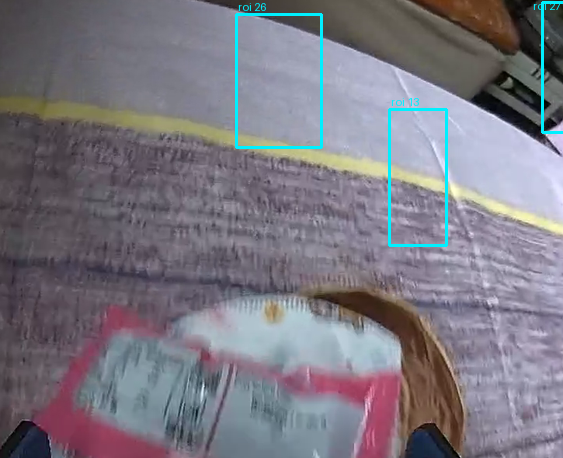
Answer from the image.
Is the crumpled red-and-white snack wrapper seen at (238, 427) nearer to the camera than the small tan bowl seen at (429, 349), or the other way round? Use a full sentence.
For the small tan bowl seen at (429, 349) versus the crumpled red-and-white snack wrapper seen at (238, 427), closer to the camera is the crumpled red-and-white snack wrapper.

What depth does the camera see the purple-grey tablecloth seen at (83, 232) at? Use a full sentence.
The range from the camera to the purple-grey tablecloth seen at (83, 232) is 7.5 inches.

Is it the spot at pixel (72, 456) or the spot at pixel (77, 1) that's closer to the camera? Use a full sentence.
Comparing the spot at pixel (72, 456) and the spot at pixel (77, 1), the smaller distance from the camera belongs to the spot at pixel (72, 456).

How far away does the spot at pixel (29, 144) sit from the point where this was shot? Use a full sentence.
The camera depth at the spot at pixel (29, 144) is 8.0 inches.

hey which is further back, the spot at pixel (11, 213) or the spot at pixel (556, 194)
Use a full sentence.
Out of the spot at pixel (11, 213) and the spot at pixel (556, 194), the one further from the camera is the spot at pixel (556, 194).

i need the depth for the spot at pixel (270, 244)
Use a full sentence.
The range from the camera to the spot at pixel (270, 244) is 9.1 inches.

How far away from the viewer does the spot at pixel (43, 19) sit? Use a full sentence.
The range from the camera to the spot at pixel (43, 19) is 10.0 inches.

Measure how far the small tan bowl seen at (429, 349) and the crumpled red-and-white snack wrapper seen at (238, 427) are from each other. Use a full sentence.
The distance from the small tan bowl seen at (429, 349) to the crumpled red-and-white snack wrapper seen at (238, 427) is 3.8 inches.

